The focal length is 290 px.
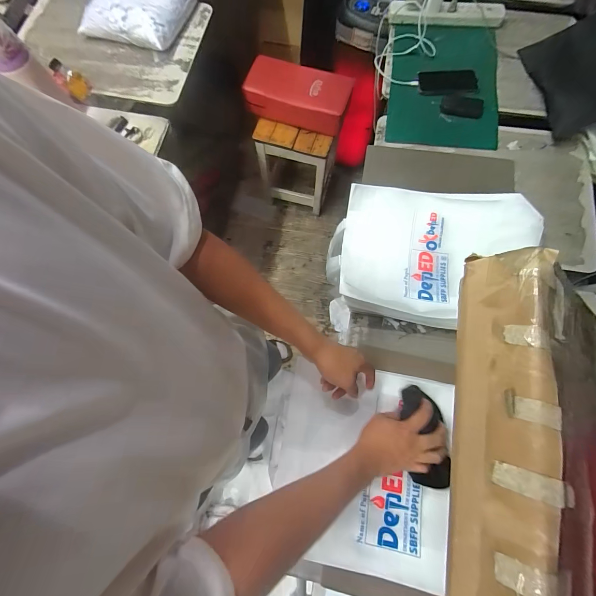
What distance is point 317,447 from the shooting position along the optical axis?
507 millimetres

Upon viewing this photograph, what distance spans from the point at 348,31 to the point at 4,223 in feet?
4.260

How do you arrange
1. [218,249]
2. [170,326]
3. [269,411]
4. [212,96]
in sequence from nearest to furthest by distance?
[170,326] < [218,249] < [269,411] < [212,96]

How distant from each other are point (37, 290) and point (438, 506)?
1.880 feet

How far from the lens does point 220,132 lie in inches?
69.62

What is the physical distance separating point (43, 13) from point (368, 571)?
164.5cm

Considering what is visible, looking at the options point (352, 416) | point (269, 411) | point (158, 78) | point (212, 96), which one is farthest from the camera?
point (212, 96)

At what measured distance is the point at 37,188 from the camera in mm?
190

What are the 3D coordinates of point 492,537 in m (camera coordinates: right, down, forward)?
(0.095, 0.117, 0.141)

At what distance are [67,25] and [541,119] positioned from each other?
143.7cm

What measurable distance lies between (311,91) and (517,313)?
1199 millimetres

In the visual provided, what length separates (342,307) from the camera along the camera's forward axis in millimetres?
1440

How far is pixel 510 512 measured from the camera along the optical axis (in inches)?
5.51

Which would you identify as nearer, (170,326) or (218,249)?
(170,326)

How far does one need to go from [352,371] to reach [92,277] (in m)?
0.351

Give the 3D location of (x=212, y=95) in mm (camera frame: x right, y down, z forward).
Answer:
(-486, -1146, 1655)

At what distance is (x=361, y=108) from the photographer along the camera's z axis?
1.258m

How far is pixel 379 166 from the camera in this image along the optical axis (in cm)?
86.3

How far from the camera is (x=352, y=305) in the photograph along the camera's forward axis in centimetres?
63.4

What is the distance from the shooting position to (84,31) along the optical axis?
2.826 feet

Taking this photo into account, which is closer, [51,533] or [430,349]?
[51,533]

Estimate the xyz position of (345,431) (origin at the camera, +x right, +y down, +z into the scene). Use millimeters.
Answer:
(82, 232, 502)

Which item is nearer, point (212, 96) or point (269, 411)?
point (269, 411)
